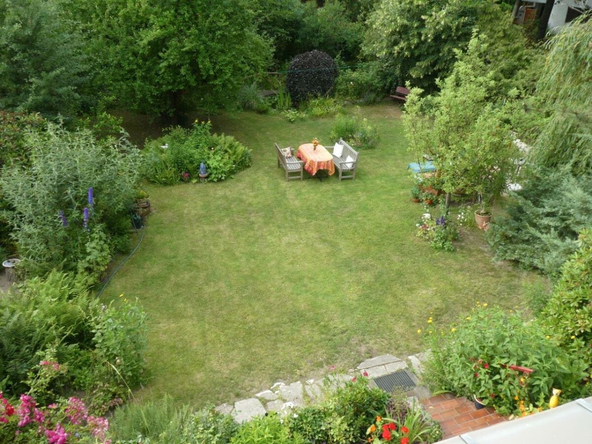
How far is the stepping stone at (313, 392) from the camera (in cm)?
566.8
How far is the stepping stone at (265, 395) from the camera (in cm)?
564.8
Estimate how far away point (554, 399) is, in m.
3.90
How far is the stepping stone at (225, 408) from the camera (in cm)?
550.4
